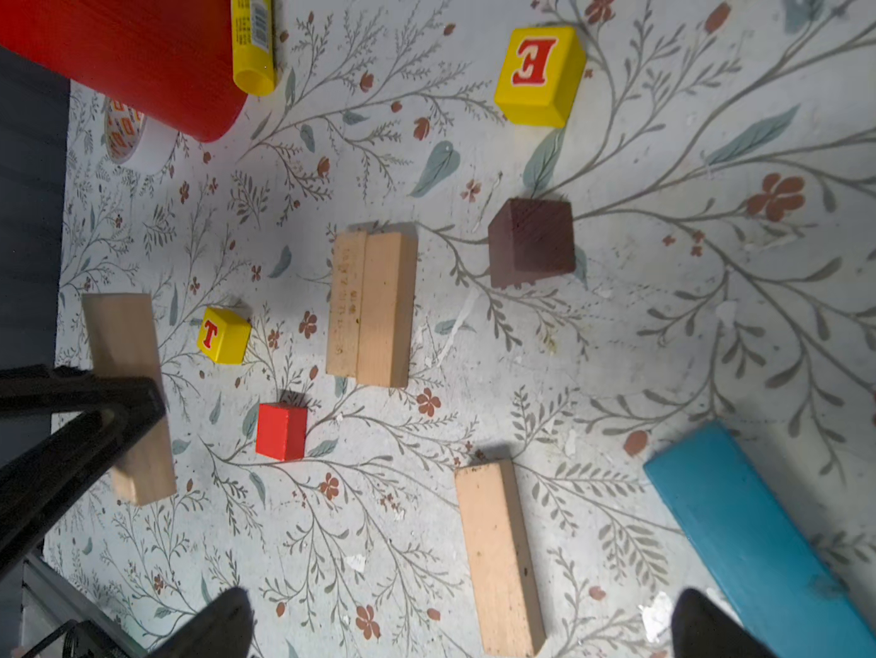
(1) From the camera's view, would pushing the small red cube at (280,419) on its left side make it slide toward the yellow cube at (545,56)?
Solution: Yes.
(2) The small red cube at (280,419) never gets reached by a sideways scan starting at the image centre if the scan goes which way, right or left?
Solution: Right.
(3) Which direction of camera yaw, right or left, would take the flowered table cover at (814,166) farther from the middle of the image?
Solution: Left.
